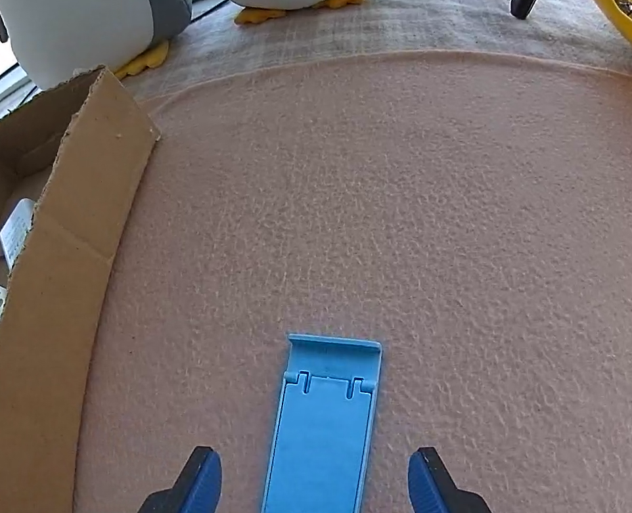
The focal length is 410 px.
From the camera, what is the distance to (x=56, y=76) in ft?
0.96

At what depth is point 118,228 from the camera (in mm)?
204

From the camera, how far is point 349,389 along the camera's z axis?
0.476ft

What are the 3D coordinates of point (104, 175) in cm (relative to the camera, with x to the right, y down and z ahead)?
(-10.9, -4.8, 19.1)

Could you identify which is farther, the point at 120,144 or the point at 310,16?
the point at 310,16

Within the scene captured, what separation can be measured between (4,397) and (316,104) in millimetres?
213

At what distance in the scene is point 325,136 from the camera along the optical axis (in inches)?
8.31

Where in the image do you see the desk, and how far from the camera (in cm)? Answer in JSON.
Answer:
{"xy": [542, 288], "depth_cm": 14.9}

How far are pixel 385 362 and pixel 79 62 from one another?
346mm

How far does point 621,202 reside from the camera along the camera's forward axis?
15.9cm

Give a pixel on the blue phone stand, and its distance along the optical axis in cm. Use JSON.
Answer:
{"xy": [322, 440], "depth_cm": 13.7}

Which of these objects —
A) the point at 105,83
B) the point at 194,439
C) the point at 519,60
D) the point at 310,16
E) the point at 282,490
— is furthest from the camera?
the point at 310,16

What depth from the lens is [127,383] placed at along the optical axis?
0.557ft

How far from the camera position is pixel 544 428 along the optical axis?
0.12m

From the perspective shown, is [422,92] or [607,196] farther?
[422,92]

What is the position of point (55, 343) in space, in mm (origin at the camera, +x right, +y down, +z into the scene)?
(-117, 33, 153)

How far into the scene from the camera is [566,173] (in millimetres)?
172

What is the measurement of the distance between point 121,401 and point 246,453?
0.228ft

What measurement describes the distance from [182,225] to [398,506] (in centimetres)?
16.6
